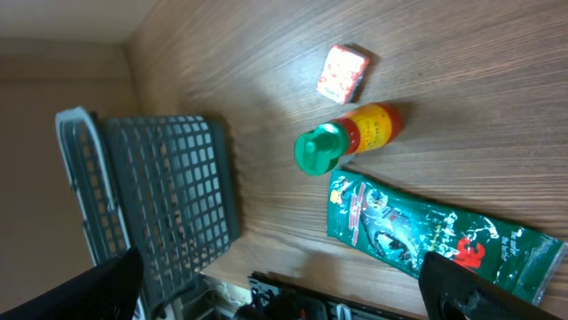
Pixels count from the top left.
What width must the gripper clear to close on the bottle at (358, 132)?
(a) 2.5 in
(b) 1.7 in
b
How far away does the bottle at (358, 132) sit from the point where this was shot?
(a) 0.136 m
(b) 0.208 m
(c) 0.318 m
c
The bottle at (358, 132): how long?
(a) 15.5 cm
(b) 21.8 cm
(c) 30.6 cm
a
